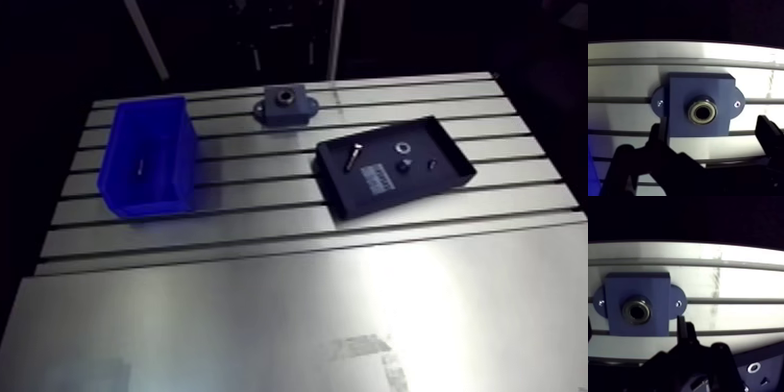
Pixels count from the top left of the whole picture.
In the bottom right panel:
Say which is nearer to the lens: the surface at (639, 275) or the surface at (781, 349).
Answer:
Between the surface at (639, 275) and the surface at (781, 349), the one closer to the camera is the surface at (639, 275).
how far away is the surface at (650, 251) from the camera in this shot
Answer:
The surface at (650, 251) sits 23 centimeters from the camera.
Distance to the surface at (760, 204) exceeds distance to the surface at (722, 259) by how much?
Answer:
Along the viewing axis, the surface at (760, 204) lies beyond the surface at (722, 259) by 83 centimeters.
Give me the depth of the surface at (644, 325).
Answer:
The surface at (644, 325) lies at roughly 23 centimeters from the camera.
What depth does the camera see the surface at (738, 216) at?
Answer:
The camera depth at the surface at (738, 216) is 109 centimeters.
